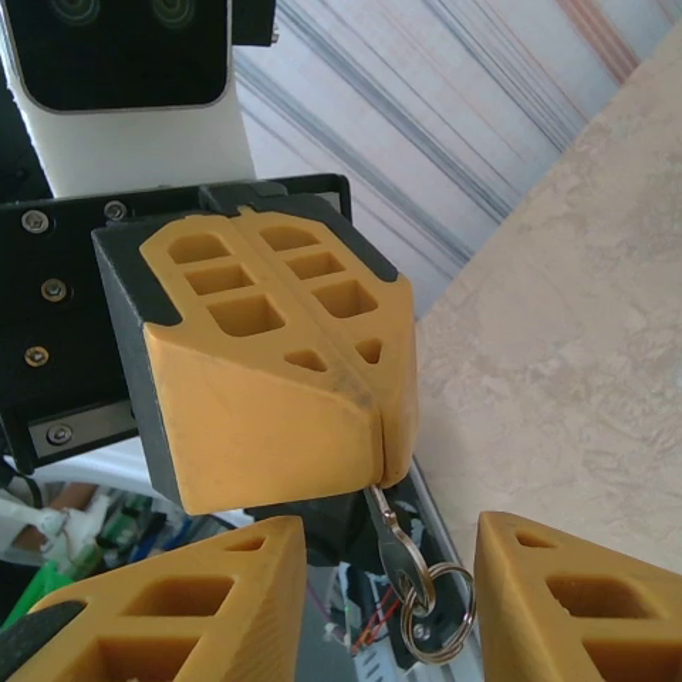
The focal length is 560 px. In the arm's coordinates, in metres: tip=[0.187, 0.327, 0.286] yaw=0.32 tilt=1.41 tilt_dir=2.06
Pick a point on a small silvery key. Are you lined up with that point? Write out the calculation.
Small silvery key: pixel (388, 529)
Spot straight below the gripper: (398, 550)
Gap right in the picture ≈ 0.007 m
Gap up in the picture ≈ -0.002 m
Picture right, in the arm's axes = (cos(yaw), sin(yaw)) = (cos(0.32), sin(0.32)) = (0.949, 0.315)
Picture up, in the arm's axes = (-sin(yaw), cos(yaw)) = (-0.315, 0.949)
Move = gap right * picture right + gap up * picture up = 0.007 * (0.949, 0.315) + (-0.002) * (-0.315, 0.949) = (0.007, 0.000) m
New position = tip + move = (0.187, 0.327) + (0.007, 0.000) = (0.194, 0.327) m
Distance to move = sqrt(0.007^2 + 0.000^2) = 0.007 m
Lined up (within 0.02 m)? 0.007 < 0.02, so yes
